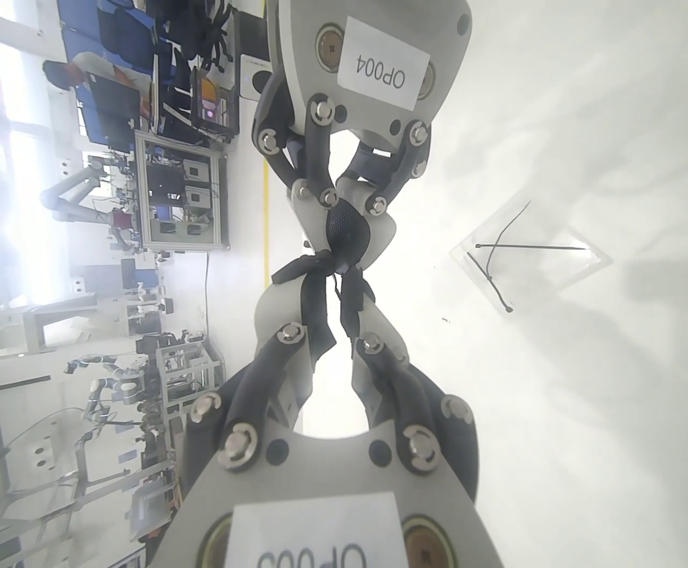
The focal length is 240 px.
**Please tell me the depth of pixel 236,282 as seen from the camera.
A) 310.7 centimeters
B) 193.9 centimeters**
A) 310.7 centimeters

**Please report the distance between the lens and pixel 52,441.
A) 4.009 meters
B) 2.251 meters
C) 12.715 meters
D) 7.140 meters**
A) 4.009 meters

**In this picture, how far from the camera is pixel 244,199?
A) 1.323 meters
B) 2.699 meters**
B) 2.699 meters

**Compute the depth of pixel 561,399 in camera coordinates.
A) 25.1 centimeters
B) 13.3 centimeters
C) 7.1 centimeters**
A) 25.1 centimeters

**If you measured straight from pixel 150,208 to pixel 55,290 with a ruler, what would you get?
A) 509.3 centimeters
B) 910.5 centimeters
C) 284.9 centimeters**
C) 284.9 centimeters

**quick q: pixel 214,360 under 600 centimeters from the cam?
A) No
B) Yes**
B) Yes

